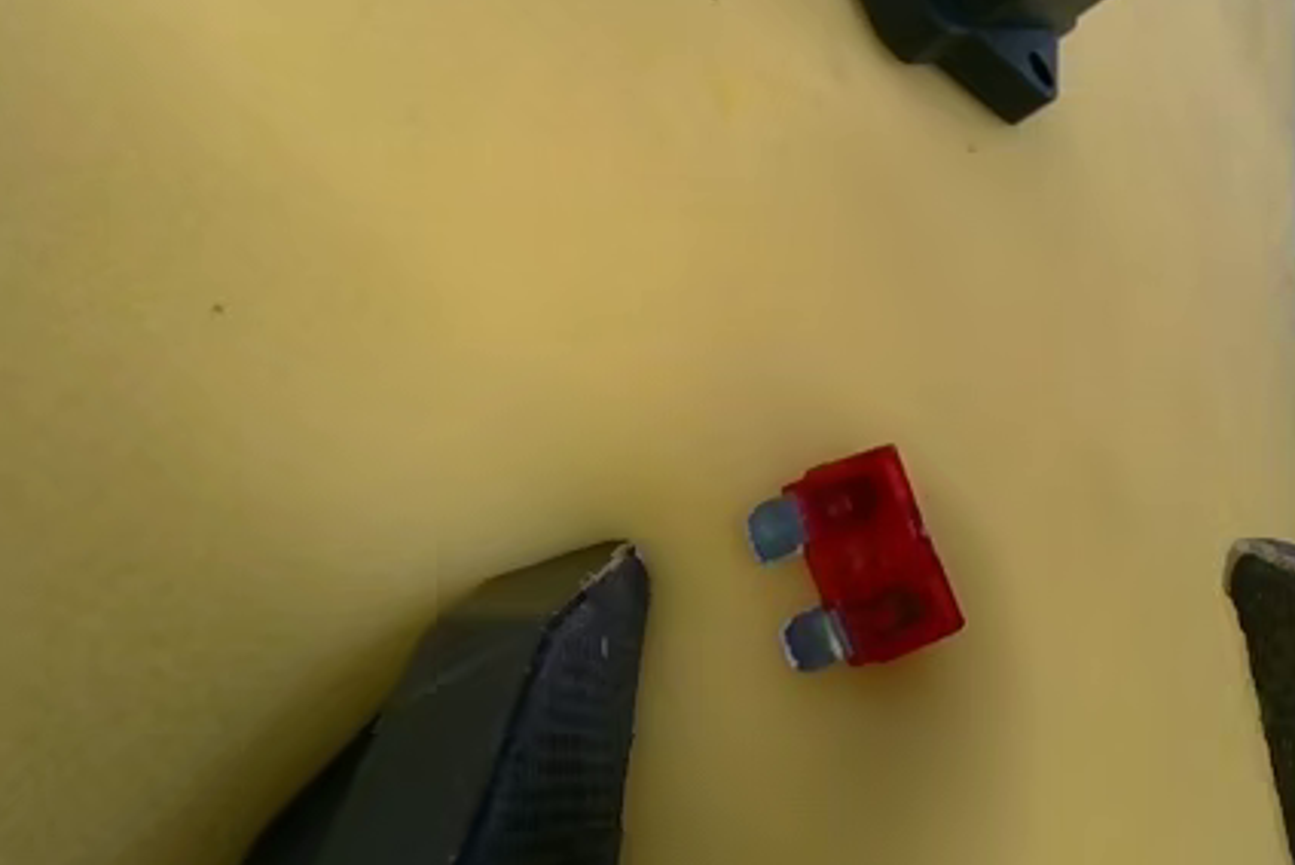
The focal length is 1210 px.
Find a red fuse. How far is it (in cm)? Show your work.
Pixel: (850, 518)
Endpoints: (820, 470), (884, 661)
Size in the image = sqrt((884 - 820)^2 + (661 - 470)^2) = 201 px
Real size ≈ 1.7 cm
Distance from the camera = focal length * real size / size in the image = 1210 * 1.7 / 201 = 10.2 cm
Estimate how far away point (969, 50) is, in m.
0.16
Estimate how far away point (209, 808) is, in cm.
6.9
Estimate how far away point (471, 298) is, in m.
0.09
